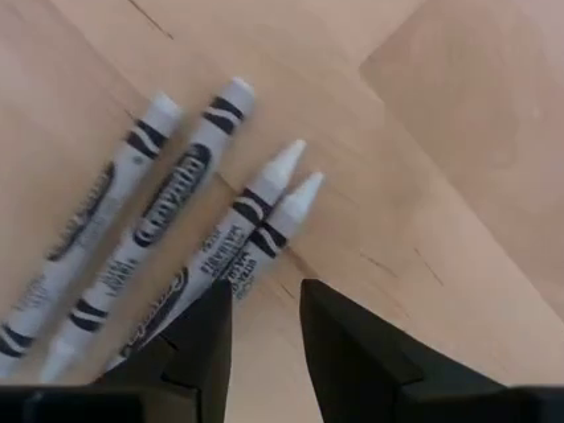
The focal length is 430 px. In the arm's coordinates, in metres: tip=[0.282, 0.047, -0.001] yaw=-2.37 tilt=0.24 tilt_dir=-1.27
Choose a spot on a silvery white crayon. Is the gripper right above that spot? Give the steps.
Silvery white crayon: at (252, 206)
Going straight down, the gripper lands at: (264, 282)
Offset right in the image ≈ -0.005 m
Offset up in the image ≈ 0.023 m
Image right, in the arm's axes = (cos(yaw), sin(yaw)) = (cos(-2.37), sin(-2.37)) = (-0.717, -0.697)
Image up, in the arm's axes = (-sin(yaw), cos(yaw)) = (0.697, -0.717)
Move = offset right × image right + offset up × image up = -0.005 × (-0.717, -0.697) + 0.023 × (0.697, -0.717) = (0.020, -0.013) m
New position = tip + move = (0.282, 0.047) + (0.020, -0.013) = (0.302, 0.034) m
Length of the move = √(0.020² + (-0.013)²) = 0.024 m
Lined up (within 0.02 m)? 0.024 ≥ 0.02, so no
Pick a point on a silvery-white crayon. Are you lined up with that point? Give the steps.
Silvery-white crayon: at (125, 171)
Going straight down, the gripper lands at: (264, 282)
Offset right in the image ≈ -0.036 m
Offset up in the image ≈ 0.031 m
Image right, in the arm's axes = (cos(yaw), sin(yaw)) = (cos(-2.37), sin(-2.37)) = (-0.717, -0.697)
Image up, in the arm's axes = (-sin(yaw), cos(yaw)) = (0.697, -0.717)
Move = offset right × image right + offset up × image up = -0.036 × (-0.717, -0.697) + 0.031 × (0.697, -0.717) = (0.047, 0.003) m
New position = tip + move = (0.282, 0.047) + (0.047, 0.003) = (0.329, 0.050) m
Length of the move = √(0.047² + 0.003²) = 0.047 m
Lined up (within 0.02 m)? 0.047 ≥ 0.02, so no
